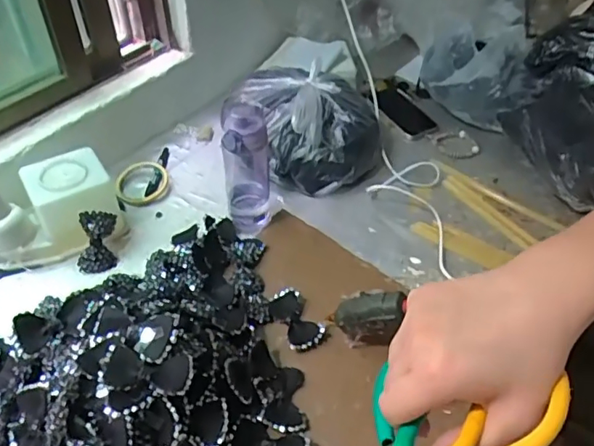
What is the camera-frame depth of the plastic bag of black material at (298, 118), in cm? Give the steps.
Edge pixels: (277, 66), (335, 191)
Actual span parallel to the image plane ≈ 25.5 cm
Span in the image = √((335 - 277)² + (191 - 66)²) = 138 px
Focal length ≈ 550 px
Depth = focal length · actual span / span in the image = 550 · 25.5 / 138 = 101.6 cm
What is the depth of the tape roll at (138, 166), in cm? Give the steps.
Edge pixels: (115, 184), (169, 184)
Actual span parallel to the image plane ≈ 9.6 cm
Span in the image = 169 - 115 = 54 px
Depth = focal length · actual span / span in the image = 550 · 9.6 / 54 = 97.8 cm
